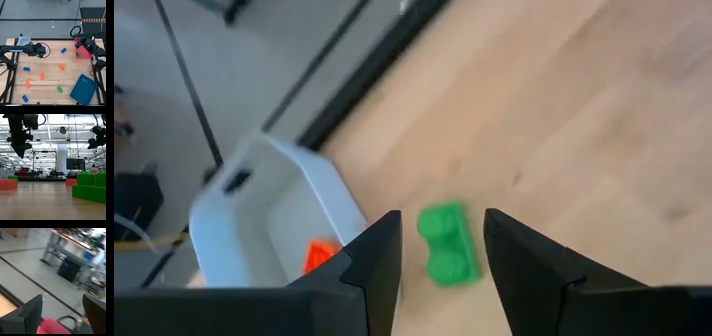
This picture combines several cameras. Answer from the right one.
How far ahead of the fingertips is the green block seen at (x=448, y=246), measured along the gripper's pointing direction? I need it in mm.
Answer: About 95mm
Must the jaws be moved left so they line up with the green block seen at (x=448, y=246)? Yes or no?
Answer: No
